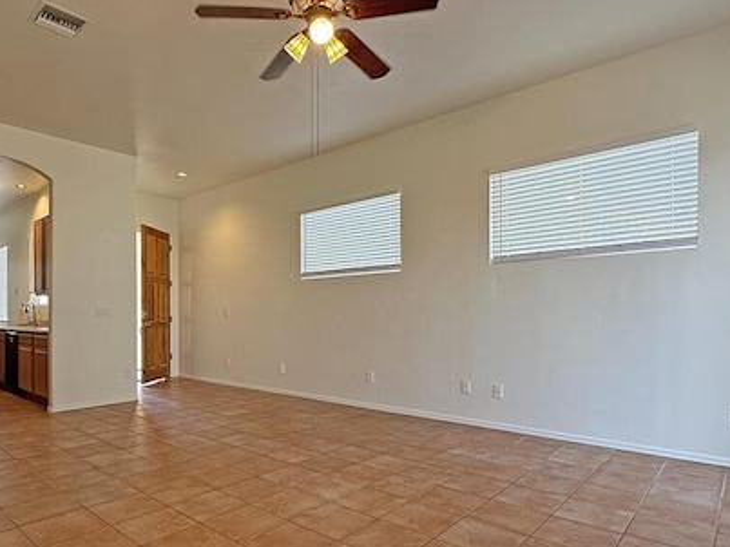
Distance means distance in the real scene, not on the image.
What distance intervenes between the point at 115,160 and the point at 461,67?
397 cm

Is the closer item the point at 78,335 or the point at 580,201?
the point at 580,201

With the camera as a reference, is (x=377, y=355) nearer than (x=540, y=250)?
No

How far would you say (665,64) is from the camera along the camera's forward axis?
12.7ft

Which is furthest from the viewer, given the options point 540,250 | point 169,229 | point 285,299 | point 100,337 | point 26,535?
point 169,229

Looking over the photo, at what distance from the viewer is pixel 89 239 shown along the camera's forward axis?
17.0 feet

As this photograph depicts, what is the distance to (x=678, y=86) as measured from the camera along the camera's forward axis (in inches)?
150

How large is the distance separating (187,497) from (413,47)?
335 centimetres

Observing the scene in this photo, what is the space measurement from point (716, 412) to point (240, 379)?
5.39 m

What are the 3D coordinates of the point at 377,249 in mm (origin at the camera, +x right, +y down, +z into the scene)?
(108, -233, 5423)

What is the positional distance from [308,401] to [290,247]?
2012mm

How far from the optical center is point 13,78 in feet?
12.3

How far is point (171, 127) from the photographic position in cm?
490

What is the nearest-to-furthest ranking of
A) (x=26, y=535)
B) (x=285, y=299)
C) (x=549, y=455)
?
(x=26, y=535) < (x=549, y=455) < (x=285, y=299)

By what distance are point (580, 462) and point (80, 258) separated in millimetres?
5195

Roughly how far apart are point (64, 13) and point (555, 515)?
13.4 ft

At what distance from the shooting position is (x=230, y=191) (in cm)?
712

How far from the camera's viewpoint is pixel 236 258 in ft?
22.9

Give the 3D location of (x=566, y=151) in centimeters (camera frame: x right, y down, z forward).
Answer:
(160, -95, 425)

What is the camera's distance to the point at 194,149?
558 centimetres

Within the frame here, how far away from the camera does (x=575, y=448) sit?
12.5ft

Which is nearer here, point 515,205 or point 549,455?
point 549,455

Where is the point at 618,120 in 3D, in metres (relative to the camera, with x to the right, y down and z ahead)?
(1.89, -1.12, 4.04)
